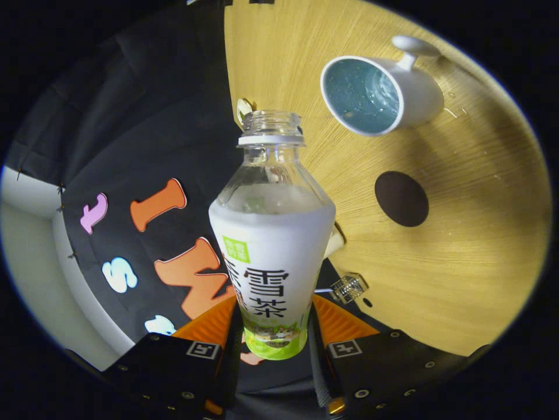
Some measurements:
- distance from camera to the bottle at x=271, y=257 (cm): 7.5
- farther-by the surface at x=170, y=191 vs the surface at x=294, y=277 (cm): 66.5
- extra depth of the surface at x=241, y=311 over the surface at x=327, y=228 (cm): 2.4
